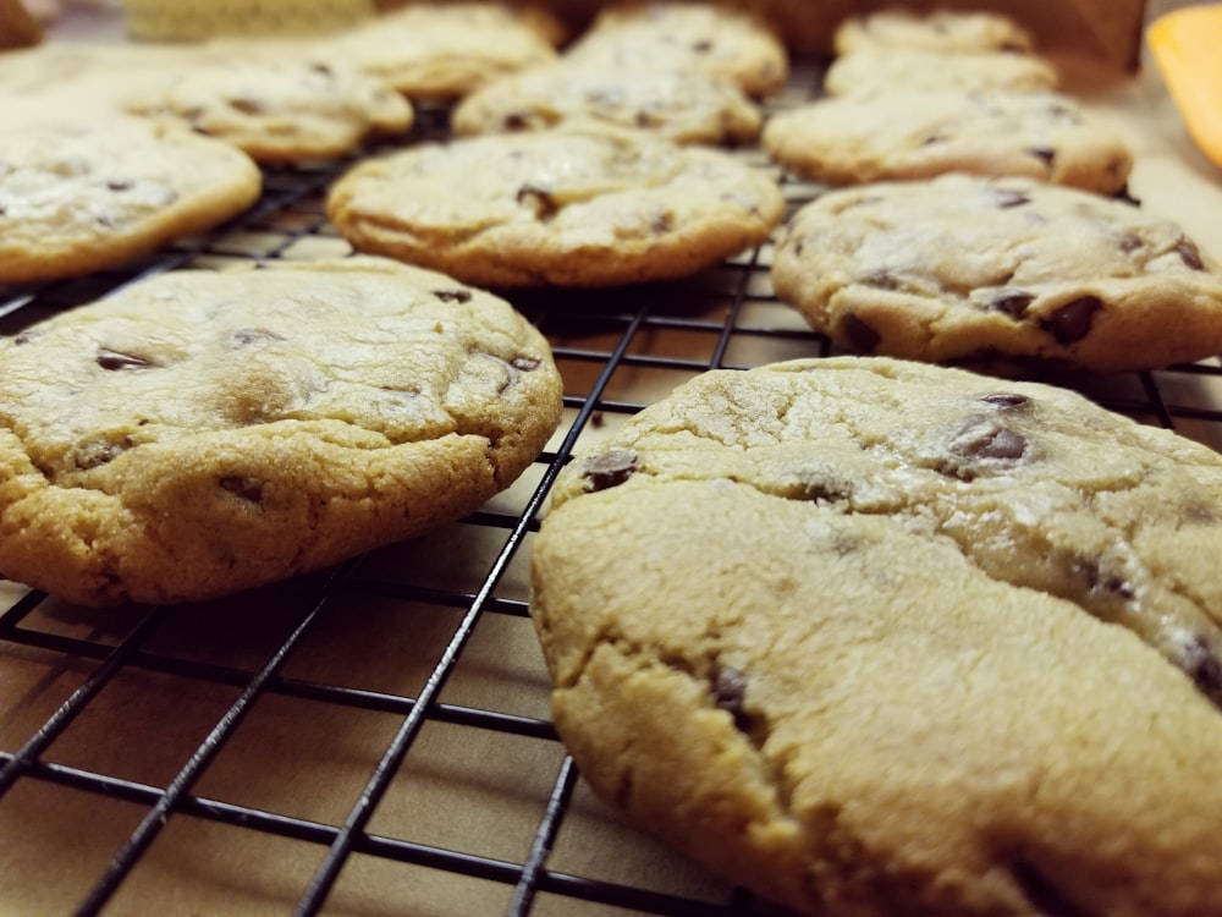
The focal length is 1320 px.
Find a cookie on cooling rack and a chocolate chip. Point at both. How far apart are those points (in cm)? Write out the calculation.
Cookie on cooling rack: at (557, 207), depth ~ 25.3 cm
Chocolate chip: at (987, 440), depth ~ 17.1 cm
Offset across the image ~ 7.5 cm
Depth offset = 25.3 - 17.1 = 8.2 cm
Straight-line distance = sqrt(offset across the image**2 + depth offset**2) = sqrt(7.5**2 + 8.2**2) = 11.1 cm
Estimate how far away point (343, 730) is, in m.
0.168
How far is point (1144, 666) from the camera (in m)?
0.149
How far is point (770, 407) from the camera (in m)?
0.183
